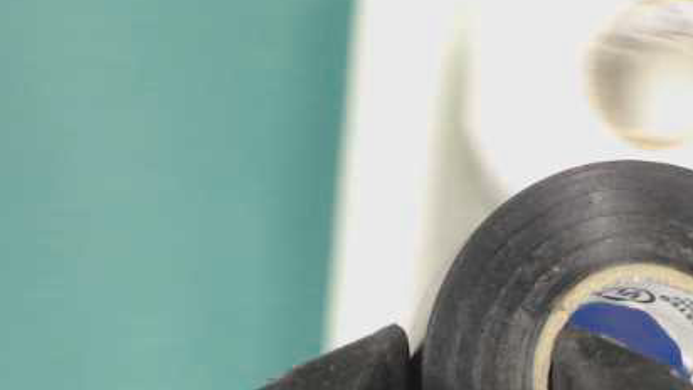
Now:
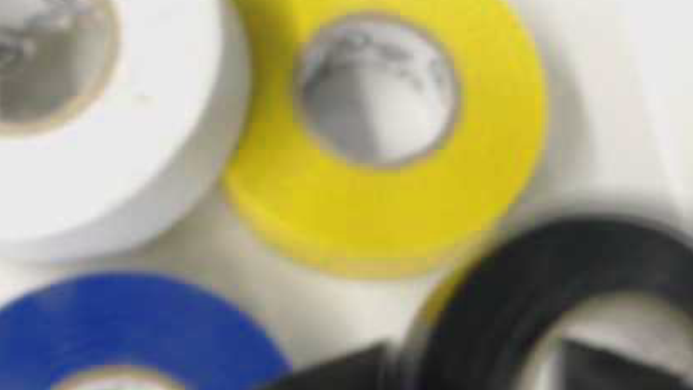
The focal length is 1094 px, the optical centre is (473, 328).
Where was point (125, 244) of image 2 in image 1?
hidden
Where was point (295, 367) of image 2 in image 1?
moved
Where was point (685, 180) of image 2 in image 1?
out of view
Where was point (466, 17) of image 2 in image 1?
out of view
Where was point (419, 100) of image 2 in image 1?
out of view
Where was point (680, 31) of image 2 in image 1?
out of view
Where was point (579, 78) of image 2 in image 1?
out of view
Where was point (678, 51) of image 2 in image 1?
out of view
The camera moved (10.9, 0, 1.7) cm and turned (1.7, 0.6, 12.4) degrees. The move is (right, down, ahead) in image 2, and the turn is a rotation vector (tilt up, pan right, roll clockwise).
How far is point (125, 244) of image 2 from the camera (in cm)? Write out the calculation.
In image 1: hidden, so can't triangulate
Depth by eye ≈ 21.7 cm
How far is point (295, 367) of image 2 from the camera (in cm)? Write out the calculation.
In image 1: it moved, so can't triangulate
Depth by eye ≈ 13.3 cm
